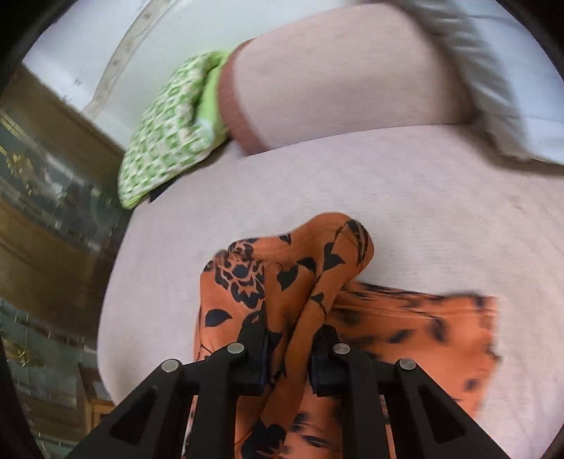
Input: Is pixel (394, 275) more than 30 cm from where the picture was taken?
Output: No
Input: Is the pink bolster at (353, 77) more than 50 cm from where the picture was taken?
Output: No
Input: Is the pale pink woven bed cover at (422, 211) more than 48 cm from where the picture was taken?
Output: No
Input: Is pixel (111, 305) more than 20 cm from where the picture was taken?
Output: Yes
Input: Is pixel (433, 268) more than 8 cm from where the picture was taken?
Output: Yes
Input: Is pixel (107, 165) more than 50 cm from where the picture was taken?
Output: Yes
